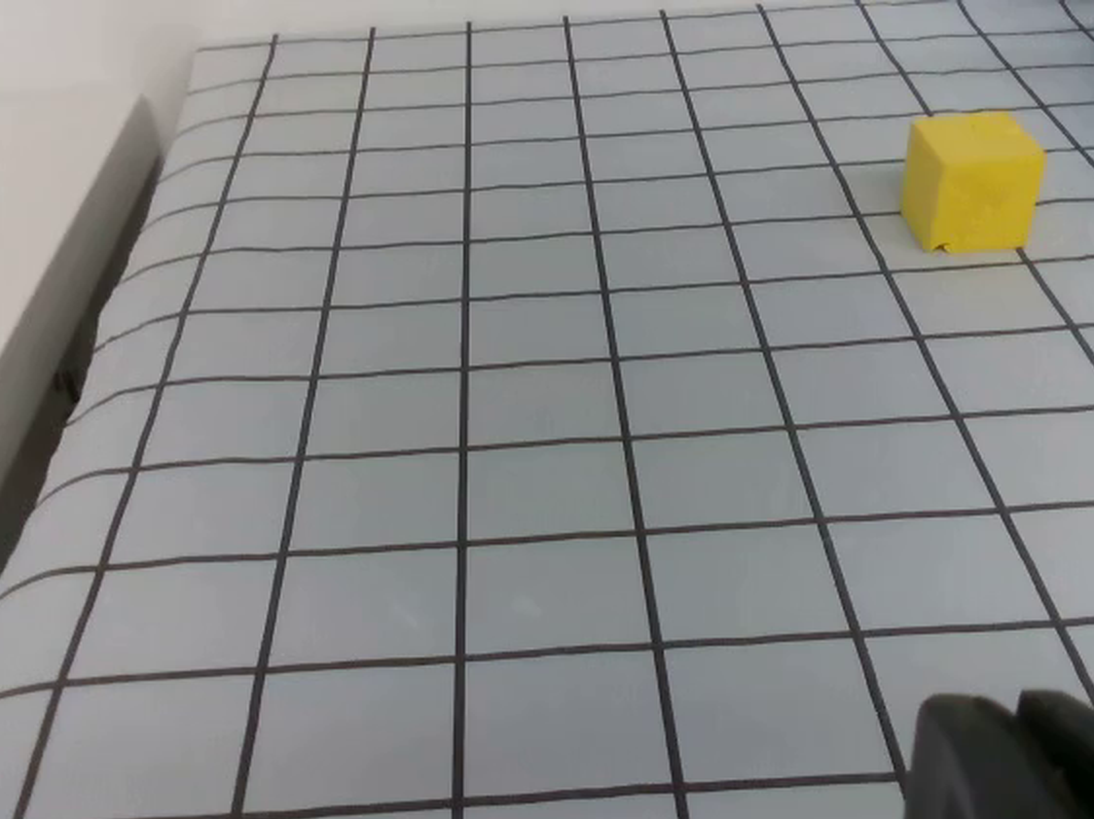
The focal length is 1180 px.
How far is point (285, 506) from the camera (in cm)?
35.6
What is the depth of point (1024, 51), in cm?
59.4
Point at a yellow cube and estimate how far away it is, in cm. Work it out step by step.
Pixel: (976, 179)
Edges: (973, 113), (973, 251)
Apparent size = 251 - 113 = 138 px
Real size ≈ 5.1 cm
Depth = focal length × real size / apparent size = 1180 × 5.1 / 138 = 43.6 cm
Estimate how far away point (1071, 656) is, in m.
0.299
